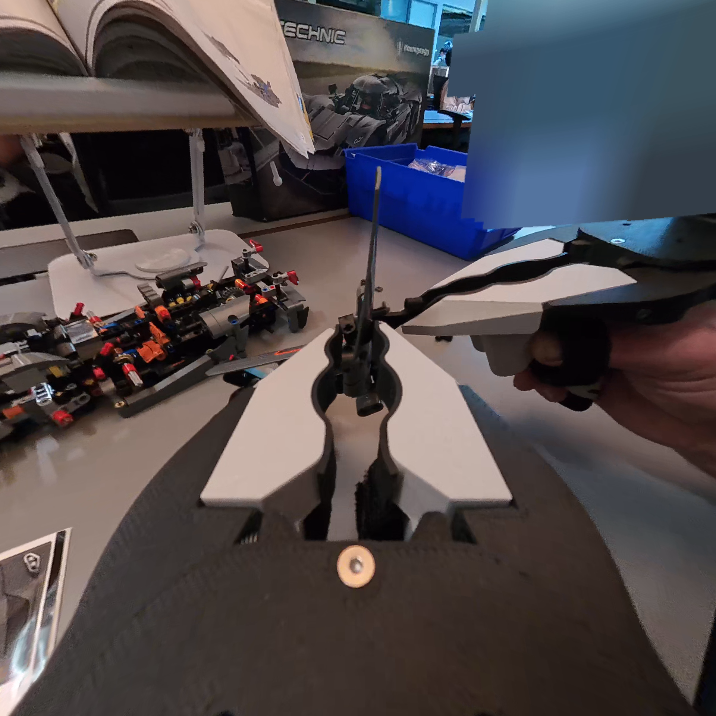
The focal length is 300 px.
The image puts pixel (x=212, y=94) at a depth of 0.291 m.
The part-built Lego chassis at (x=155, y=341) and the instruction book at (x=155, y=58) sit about 0.227 m from each other.
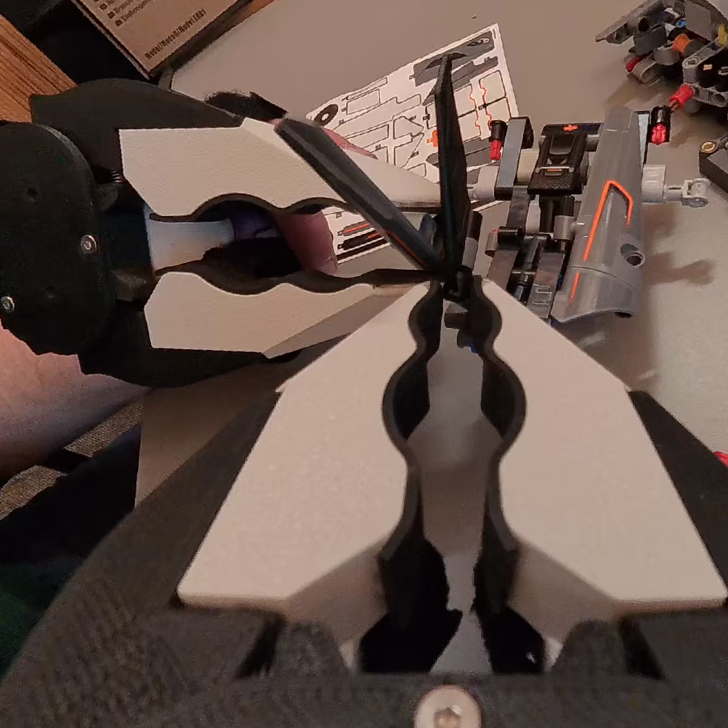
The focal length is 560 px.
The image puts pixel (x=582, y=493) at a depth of 0.073 m.
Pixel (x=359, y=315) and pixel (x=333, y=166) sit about 0.045 m from each other.
